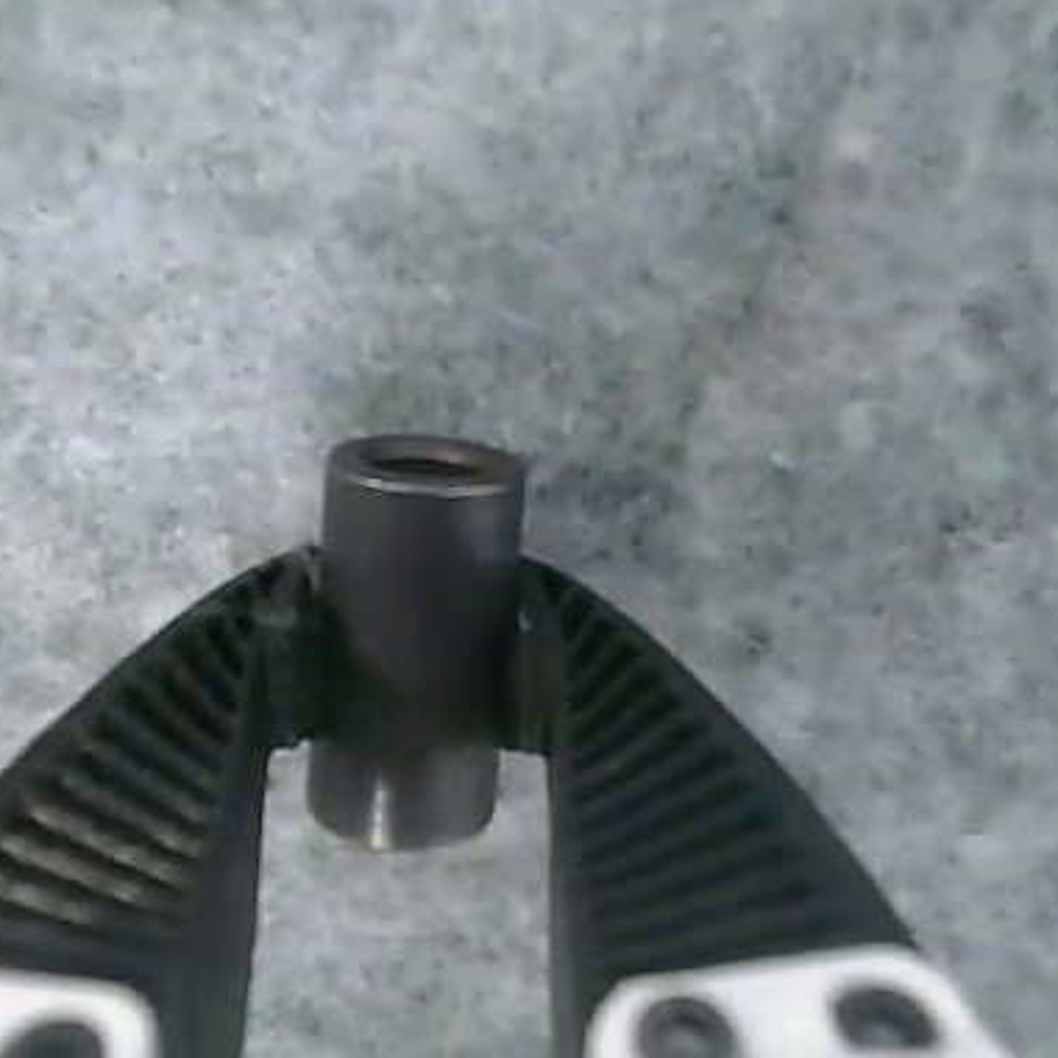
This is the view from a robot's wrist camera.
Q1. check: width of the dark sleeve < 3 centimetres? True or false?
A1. true

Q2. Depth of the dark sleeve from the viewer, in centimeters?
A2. The depth is 11.1 centimetres.

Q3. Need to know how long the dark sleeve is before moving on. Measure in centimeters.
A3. 3.8 centimetres.

